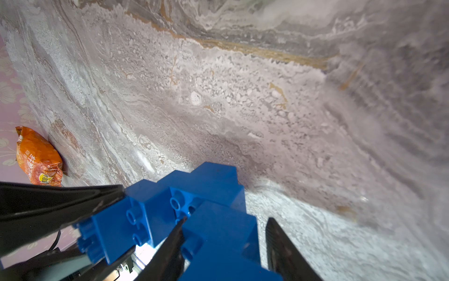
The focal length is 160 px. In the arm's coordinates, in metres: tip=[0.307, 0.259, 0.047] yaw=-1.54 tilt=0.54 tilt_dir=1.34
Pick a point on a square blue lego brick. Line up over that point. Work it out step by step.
Square blue lego brick: at (220, 223)
Where the gripper would land: (248, 192)
Gap right in the image ≈ 0.005 m (measured parallel to the ground, though from here the point appears left of the landing spot)
Gap up in the image ≈ 0.017 m (measured parallel to the ground, though from here the point appears below the landing spot)
Image right, in the arm's axes = (cos(yaw), sin(yaw)) = (cos(-1.54), sin(-1.54)) = (0.031, -1.000)
Image up, in the arm's axes = (-sin(yaw), cos(yaw)) = (1.000, 0.031)
Move = gap right * image right + gap up * image up = 0.005 * (0.031, -1.000) + 0.017 * (1.000, 0.031) = (0.017, -0.004) m
Target = tip + move = (0.307, 0.259) + (0.017, -0.004) = (0.324, 0.255) m
Length of the move = sqrt(0.017^2 + (-0.004)^2) = 0.017 m
Already lined up (within 0.02 m)? 0.017 < 0.02, so yes
